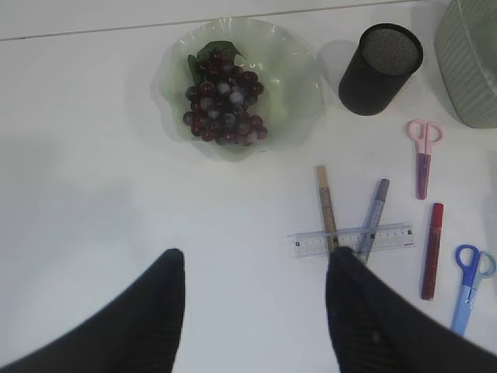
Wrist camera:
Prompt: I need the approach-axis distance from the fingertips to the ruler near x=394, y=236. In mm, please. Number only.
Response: 343

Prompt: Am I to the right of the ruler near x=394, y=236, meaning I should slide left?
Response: no

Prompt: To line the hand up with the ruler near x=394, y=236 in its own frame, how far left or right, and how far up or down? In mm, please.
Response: 187 right / 186 down

